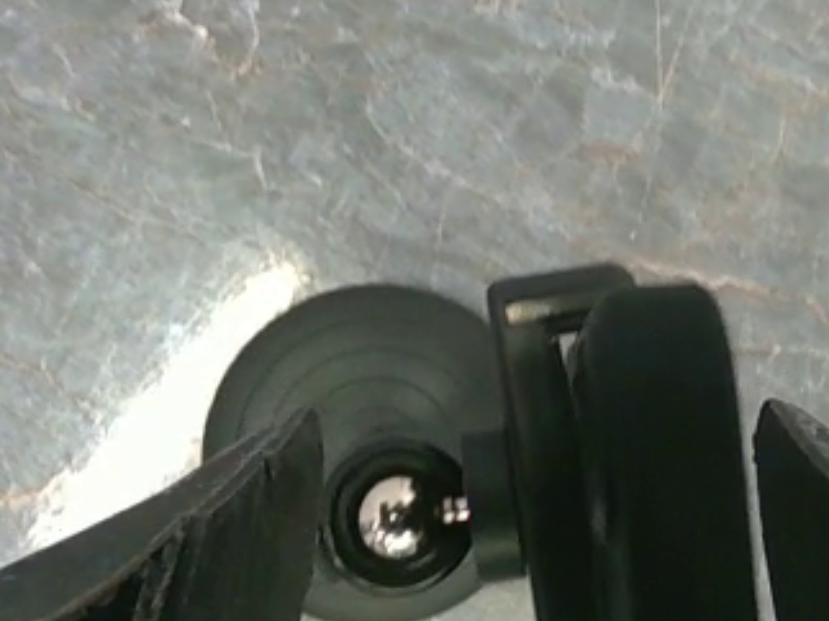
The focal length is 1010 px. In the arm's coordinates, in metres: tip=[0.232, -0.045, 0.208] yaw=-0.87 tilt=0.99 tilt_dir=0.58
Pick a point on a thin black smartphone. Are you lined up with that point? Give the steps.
Thin black smartphone: at (668, 563)
Going straight down, the gripper lands at: (537, 434)
Error right in the picture ≈ 0.005 m
Error up in the picture ≈ -0.012 m
Picture right, in the arm's axes = (cos(yaw), sin(yaw)) = (cos(-0.87), sin(-0.87)) = (0.645, -0.764)
Picture up, in the arm's axes = (-sin(yaw), cos(yaw)) = (0.764, 0.645)
Move = error right × picture right + error up × picture up = 0.005 × (0.645, -0.764) + (-0.012) × (0.764, 0.645) = (-0.006, -0.012) m
New position = tip + move = (0.232, -0.045) + (-0.006, -0.012) = (0.226, -0.057) m
Length of the move = √((-0.006)² + (-0.012)²) = 0.013 m
Lined up (within 0.02 m)? 0.013 < 0.02, so yes
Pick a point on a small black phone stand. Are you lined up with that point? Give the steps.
Small black phone stand: at (309, 378)
Going straight down, the gripper lands at: (537, 434)
Error right in the picture ≈ -0.043 m
Error up in the picture ≈ 0.014 m
Picture right, in the arm's axes = (cos(yaw), sin(yaw)) = (cos(-0.87), sin(-0.87)) = (0.645, -0.764)
Picture up, in the arm's axes = (-sin(yaw), cos(yaw)) = (0.764, 0.645)
Move = error right × picture right + error up × picture up = -0.043 × (0.645, -0.764) + 0.014 × (0.764, 0.645) = (-0.017, 0.042) m
New position = tip + move = (0.232, -0.045) + (-0.017, 0.042) = (0.215, -0.003) m
Length of the move = √((-0.017)² + 0.042²) = 0.045 m
Lined up (within 0.02 m)? 0.045 ≥ 0.02, so no
